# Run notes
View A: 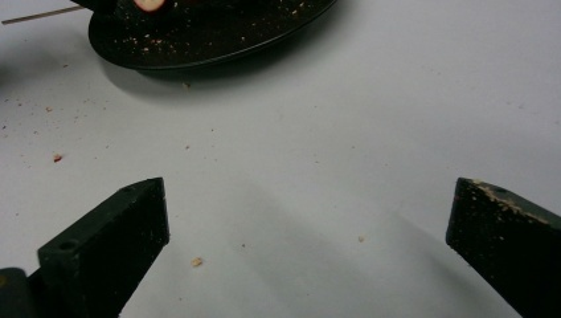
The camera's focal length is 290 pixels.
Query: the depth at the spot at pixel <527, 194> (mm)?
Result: Maybe 114 mm.
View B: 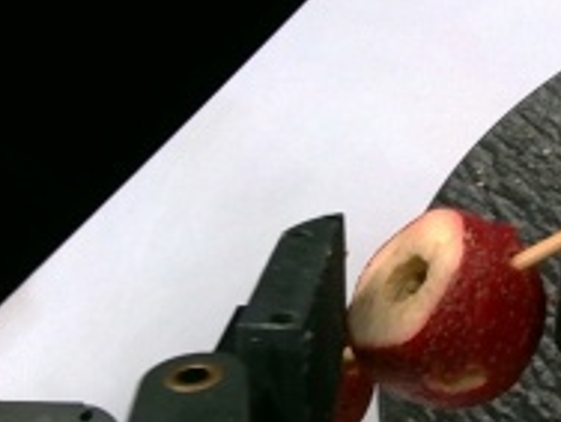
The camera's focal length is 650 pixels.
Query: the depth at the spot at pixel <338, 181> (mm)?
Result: Roughly 321 mm from the viewpoint.
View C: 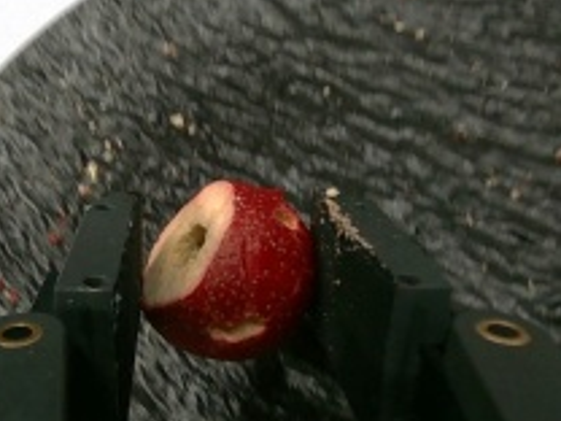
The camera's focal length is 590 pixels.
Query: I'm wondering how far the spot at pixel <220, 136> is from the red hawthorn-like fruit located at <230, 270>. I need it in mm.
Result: Best guess: 77 mm.
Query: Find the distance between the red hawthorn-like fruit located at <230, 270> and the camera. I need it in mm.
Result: About 90 mm from the camera.
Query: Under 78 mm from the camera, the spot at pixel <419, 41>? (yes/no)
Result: no
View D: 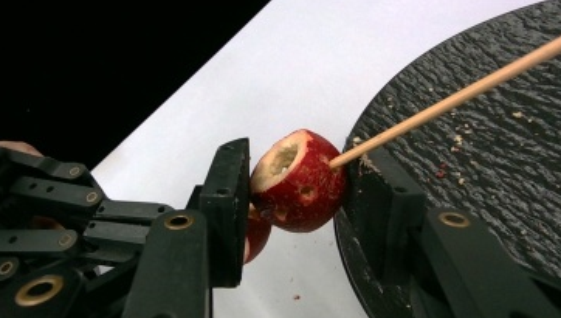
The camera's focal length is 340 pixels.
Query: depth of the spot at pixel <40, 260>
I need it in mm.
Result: It's roughly 153 mm from the lens.
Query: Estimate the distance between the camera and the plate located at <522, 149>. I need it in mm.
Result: The camera is 159 mm from the plate located at <522, 149>.
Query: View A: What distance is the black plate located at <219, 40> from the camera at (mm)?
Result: Estimated at 197 mm.
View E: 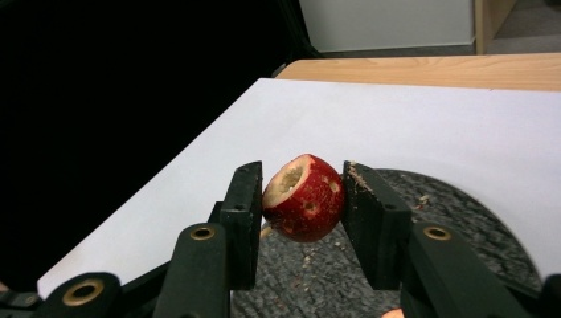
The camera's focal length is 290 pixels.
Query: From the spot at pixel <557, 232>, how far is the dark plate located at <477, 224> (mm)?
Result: I get 50 mm.
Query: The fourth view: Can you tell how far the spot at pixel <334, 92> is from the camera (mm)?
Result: Somewhere near 277 mm.
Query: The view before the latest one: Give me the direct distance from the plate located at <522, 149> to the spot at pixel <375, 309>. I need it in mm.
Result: I'd say 101 mm.
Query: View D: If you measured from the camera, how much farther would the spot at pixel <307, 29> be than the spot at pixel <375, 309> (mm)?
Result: Estimated 223 mm.
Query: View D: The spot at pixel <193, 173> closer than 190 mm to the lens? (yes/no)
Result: no
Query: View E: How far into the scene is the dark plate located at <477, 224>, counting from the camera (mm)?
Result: Approximately 196 mm.
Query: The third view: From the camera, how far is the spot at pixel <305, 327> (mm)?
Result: 126 mm from the camera.
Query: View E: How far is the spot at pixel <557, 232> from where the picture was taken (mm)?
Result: It's about 191 mm away.
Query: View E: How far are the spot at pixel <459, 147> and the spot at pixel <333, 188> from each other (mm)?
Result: About 233 mm, straight-line.
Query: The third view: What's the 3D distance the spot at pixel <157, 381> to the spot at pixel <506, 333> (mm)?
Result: It comes to 80 mm.
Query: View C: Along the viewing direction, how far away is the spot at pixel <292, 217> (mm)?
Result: Estimated at 102 mm.
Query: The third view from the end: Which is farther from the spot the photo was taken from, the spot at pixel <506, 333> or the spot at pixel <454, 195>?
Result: The spot at pixel <454, 195> lies farther out.
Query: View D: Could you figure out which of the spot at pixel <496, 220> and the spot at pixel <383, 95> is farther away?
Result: I'd go with the spot at pixel <383, 95>.
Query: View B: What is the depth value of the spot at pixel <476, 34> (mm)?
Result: Depth: 326 mm.
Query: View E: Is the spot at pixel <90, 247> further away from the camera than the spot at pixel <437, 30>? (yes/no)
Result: no
